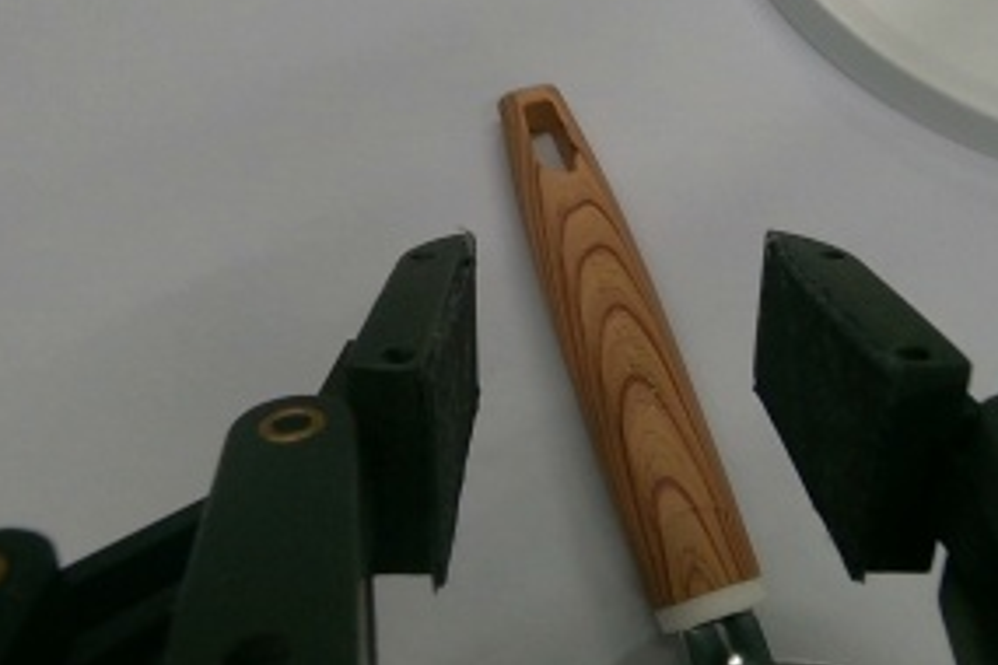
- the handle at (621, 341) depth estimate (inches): 6
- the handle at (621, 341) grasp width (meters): 0.02
